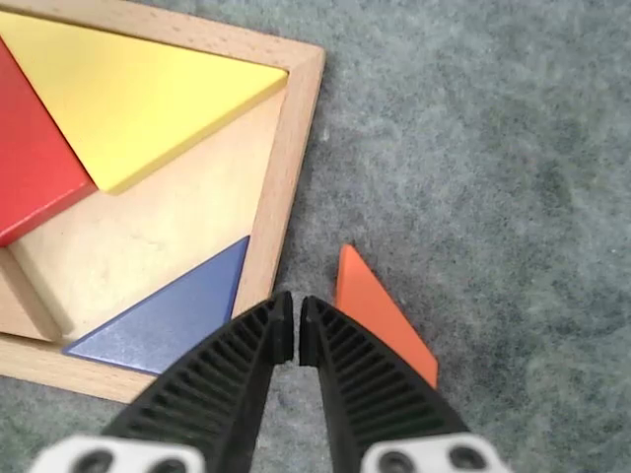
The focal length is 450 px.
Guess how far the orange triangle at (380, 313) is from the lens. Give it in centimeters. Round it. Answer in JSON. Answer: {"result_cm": 14}
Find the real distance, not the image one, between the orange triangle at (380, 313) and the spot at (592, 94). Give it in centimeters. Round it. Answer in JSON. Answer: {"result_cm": 10}
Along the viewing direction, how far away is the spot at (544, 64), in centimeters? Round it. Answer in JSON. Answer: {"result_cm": 15}
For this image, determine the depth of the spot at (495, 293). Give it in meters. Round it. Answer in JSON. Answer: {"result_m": 0.15}
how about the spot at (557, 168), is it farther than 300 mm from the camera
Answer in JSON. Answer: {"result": false}
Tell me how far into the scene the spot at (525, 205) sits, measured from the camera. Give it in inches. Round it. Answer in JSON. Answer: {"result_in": 6}
